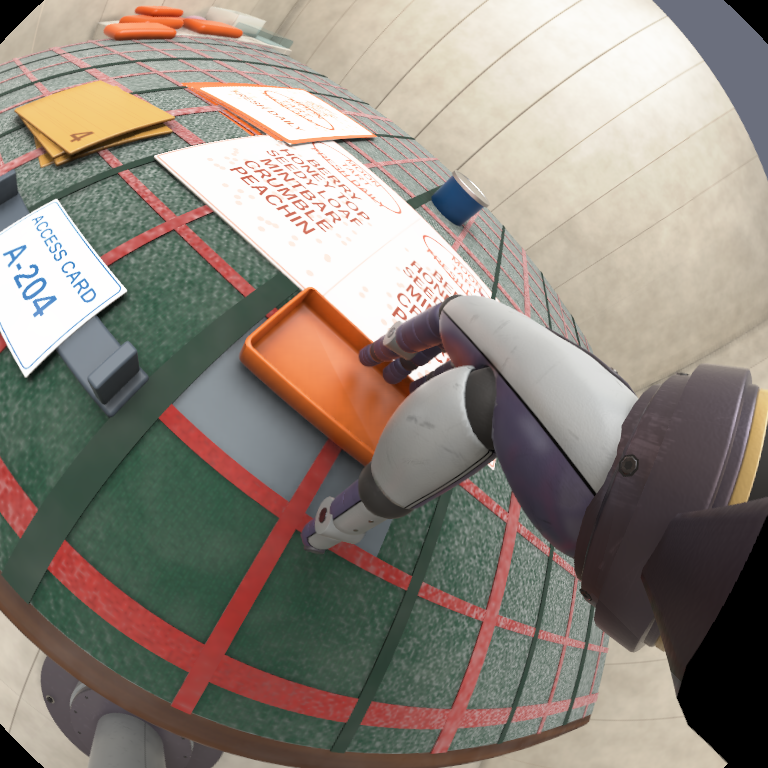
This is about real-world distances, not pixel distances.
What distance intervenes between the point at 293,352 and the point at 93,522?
6.79 inches

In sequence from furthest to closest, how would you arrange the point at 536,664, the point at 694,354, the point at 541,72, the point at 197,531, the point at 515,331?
the point at 694,354
the point at 541,72
the point at 536,664
the point at 197,531
the point at 515,331

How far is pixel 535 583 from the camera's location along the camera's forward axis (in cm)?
28.5

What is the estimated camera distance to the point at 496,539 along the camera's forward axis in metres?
0.27

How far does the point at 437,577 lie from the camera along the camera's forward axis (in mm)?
215

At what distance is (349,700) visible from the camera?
0.415 feet

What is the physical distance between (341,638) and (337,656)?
0.01m

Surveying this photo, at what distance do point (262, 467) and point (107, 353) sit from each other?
0.12 meters

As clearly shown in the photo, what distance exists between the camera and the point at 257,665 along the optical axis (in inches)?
4.50

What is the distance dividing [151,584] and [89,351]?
13.6 centimetres

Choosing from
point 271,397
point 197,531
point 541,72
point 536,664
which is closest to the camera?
point 197,531

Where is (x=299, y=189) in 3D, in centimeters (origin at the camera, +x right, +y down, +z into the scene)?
(-9.9, -22.8, 30.4)

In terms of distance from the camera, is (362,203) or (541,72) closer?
(362,203)

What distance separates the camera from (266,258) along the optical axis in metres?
0.24

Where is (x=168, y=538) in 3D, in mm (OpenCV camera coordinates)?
(-115, 83, 123)

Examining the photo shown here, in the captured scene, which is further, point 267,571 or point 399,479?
point 267,571

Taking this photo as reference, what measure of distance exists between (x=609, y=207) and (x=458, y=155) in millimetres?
875

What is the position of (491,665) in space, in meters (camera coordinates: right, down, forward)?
(0.105, 0.276, 0.200)

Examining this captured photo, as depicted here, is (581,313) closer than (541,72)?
No

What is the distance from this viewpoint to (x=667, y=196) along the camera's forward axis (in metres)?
0.93

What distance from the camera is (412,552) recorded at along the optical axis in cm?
21.2

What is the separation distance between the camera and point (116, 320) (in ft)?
0.47

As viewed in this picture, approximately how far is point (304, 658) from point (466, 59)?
6.685 feet
